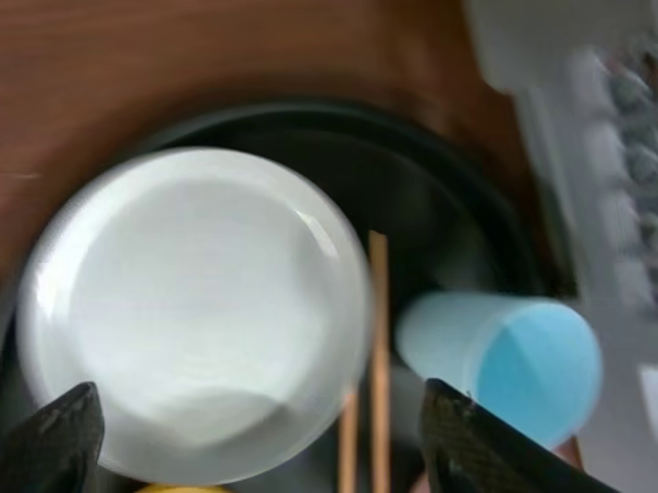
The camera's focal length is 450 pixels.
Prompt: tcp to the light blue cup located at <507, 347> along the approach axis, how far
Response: 0.132 m along the approach axis.

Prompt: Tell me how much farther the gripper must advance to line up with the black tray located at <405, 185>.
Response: Looks like 0.207 m.

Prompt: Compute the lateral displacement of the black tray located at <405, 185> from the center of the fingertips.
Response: 0.092 m right, approximately.

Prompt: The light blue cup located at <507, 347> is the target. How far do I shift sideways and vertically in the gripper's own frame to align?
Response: You'd move 0.140 m right and 0.090 m down.

